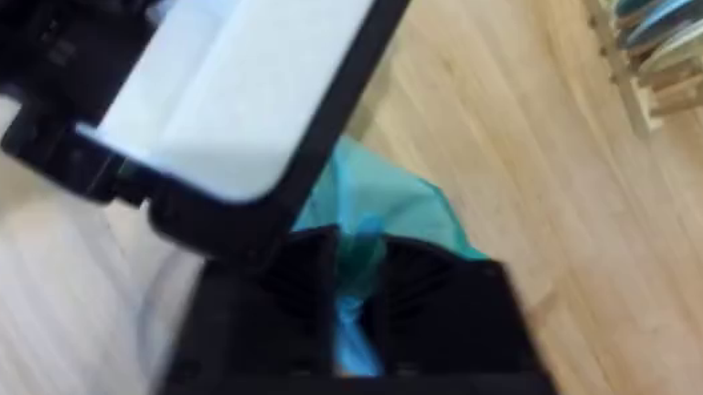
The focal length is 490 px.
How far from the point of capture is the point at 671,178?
40.9 centimetres

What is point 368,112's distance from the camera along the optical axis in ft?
1.240

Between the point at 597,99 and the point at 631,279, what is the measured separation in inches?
5.98

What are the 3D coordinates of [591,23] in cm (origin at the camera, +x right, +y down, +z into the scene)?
(19.8, -14.4, 40.3)

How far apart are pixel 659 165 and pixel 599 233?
0.078m

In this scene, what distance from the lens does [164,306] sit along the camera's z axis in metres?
0.357

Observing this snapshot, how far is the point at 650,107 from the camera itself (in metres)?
0.391

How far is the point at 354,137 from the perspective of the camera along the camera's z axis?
14.80 inches

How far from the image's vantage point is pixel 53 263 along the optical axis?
1.140 ft

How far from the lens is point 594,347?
397 millimetres

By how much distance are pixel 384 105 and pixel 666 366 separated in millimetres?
318

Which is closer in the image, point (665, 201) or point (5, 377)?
point (5, 377)

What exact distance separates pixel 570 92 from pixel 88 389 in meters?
0.435

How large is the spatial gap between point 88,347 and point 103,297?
1.48 inches

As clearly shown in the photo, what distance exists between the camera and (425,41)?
0.385 metres

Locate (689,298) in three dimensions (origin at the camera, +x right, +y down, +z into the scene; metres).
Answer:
(0.282, 0.085, 0.408)

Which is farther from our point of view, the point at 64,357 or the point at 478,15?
the point at 478,15

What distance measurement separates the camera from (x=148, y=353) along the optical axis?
0.355 m

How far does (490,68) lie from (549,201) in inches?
4.62

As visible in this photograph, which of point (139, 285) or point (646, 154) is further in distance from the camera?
point (646, 154)

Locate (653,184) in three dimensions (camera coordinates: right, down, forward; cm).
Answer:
(25.1, -1.1, 40.6)
